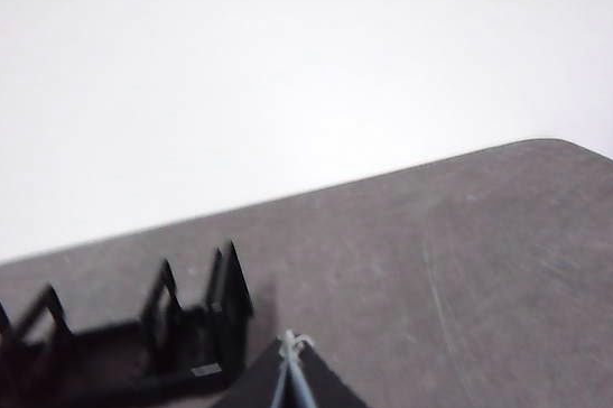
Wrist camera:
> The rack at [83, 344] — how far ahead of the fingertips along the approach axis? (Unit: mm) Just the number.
316
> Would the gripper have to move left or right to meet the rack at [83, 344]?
left
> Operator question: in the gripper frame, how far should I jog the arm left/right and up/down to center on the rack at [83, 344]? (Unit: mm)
205 left; 193 down
